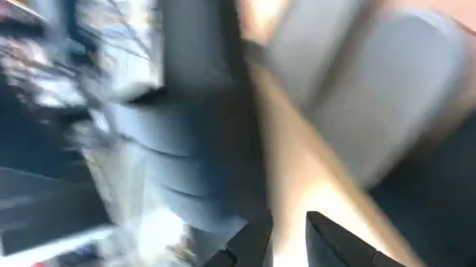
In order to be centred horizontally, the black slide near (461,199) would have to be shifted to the left.
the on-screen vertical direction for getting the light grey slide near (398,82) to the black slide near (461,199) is down
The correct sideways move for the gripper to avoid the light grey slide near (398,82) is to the left.
